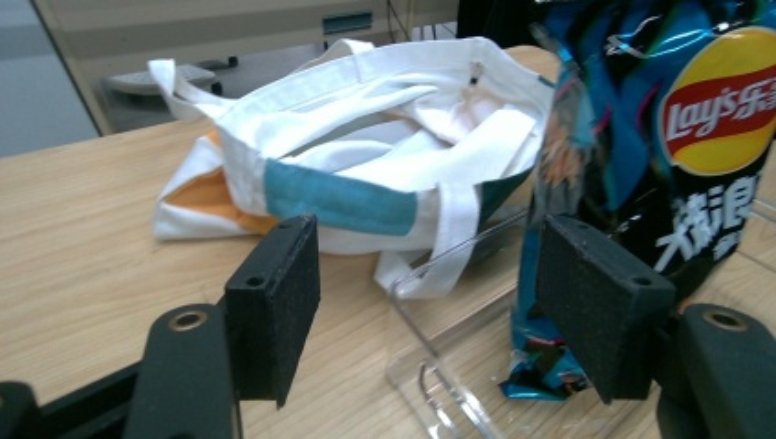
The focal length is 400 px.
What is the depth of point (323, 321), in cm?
26.7
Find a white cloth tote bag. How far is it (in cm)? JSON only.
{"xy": [383, 141], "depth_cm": 42.0}
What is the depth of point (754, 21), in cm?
13.5
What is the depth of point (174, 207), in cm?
30.1
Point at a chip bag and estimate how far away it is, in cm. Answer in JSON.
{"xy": [657, 138], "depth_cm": 14.4}
